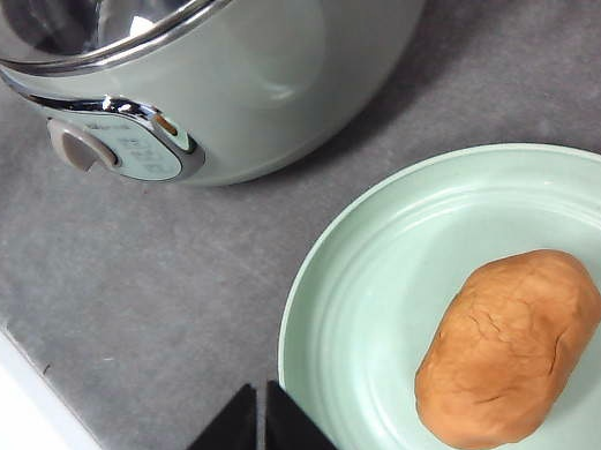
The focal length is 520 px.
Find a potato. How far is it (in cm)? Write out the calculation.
Position in the image: (511, 337)
Endpoints: (452, 445), (558, 251)
Apparent size = √((558 − 452)² + (445 − 251)²) = 221 px
Physical size ≈ 8.9 cm
Distance from the camera = focal length × physical size ÷ apparent size = 520 × 8.9 ÷ 221 = 20.9 cm
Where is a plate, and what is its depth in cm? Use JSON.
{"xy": [381, 276], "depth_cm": 28.0}
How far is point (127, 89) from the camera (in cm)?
23.1
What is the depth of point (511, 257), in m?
0.213
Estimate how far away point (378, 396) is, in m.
0.265
